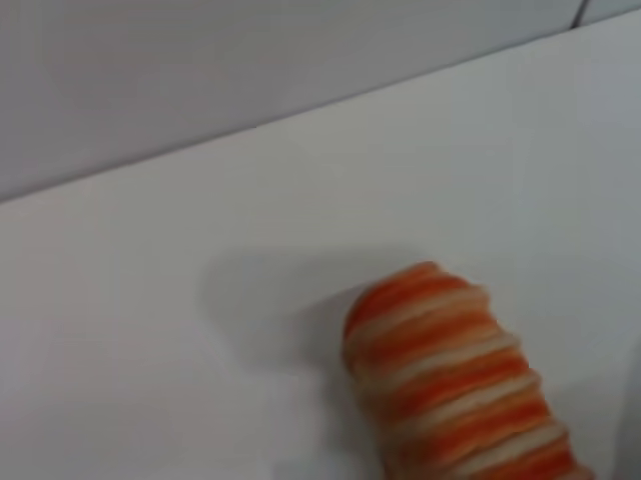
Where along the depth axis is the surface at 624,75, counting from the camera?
Approximately 12.2 inches.
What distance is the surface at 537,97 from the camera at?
Looks like 12.1 inches.
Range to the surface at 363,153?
11.6 inches.
